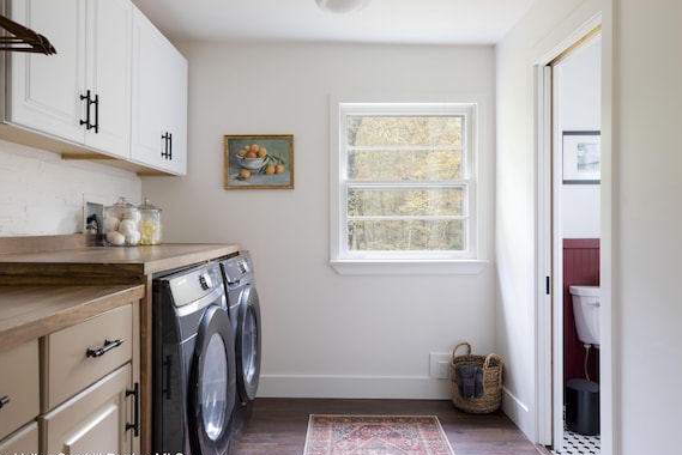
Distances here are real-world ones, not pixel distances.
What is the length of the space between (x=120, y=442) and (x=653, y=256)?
171 cm

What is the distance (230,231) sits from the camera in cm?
297

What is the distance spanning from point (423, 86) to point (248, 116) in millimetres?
1148

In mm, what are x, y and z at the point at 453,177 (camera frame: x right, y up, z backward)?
(753, 333, -3077)

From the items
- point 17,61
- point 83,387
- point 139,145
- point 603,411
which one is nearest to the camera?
point 83,387

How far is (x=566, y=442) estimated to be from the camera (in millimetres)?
2454

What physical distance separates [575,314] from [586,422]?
2.03 feet

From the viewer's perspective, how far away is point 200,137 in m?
2.97

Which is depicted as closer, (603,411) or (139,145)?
(603,411)

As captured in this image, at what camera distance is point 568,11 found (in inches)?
80.6

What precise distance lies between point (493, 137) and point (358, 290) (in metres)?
1.32

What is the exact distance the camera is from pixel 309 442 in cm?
239

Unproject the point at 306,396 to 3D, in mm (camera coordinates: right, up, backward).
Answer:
(-223, -1090, -2963)

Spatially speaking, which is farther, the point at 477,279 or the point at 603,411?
the point at 477,279

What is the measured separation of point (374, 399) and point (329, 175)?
4.81 ft

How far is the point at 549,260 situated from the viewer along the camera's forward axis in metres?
2.36

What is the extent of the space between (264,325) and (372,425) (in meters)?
0.92

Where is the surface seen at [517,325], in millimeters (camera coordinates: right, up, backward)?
(1006, -557, -2626)

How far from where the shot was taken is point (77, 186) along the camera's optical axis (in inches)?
90.5

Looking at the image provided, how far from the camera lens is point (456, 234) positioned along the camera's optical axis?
3079 millimetres

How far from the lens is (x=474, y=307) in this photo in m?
2.99

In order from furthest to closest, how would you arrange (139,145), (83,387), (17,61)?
(139,145) > (17,61) > (83,387)

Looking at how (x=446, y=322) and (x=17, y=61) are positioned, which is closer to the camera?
(x=17, y=61)
